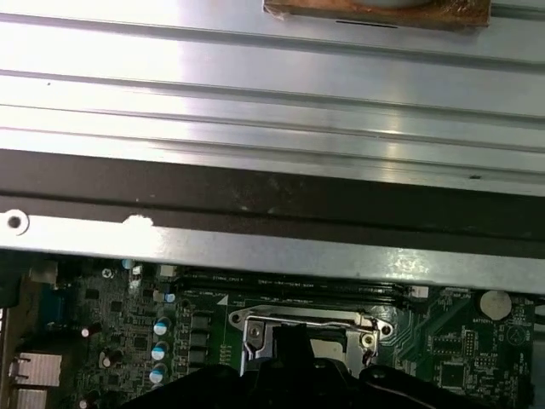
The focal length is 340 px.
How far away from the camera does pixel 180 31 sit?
23.6cm

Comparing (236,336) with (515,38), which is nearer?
(236,336)

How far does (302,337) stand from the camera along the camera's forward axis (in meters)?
0.132

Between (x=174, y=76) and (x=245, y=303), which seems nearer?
(x=245, y=303)

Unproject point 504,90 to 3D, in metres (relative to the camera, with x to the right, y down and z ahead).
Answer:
(0.168, -0.084, 0.240)

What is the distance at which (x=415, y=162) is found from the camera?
24.6 cm

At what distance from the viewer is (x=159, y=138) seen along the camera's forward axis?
0.242 metres

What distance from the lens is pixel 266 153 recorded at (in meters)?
0.246

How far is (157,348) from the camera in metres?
0.199

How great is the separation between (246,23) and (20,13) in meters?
0.158

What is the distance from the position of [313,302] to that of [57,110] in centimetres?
22.3

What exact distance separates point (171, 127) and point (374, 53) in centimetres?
15.4

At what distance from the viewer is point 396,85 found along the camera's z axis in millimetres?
239

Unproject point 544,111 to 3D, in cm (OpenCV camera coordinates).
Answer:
(19.8, -7.0, 24.1)

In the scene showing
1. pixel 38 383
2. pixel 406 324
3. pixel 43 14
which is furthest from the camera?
pixel 43 14

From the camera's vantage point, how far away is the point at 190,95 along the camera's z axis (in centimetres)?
23.9

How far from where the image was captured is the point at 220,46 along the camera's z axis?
237 millimetres

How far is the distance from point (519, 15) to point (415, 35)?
0.078m

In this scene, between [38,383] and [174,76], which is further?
[174,76]

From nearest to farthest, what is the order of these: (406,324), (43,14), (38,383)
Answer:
(38,383)
(406,324)
(43,14)

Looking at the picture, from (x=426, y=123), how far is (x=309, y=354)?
0.194m

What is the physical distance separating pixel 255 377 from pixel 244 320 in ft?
0.338

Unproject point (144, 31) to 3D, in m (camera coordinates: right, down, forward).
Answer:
(-0.089, -0.124, 0.235)
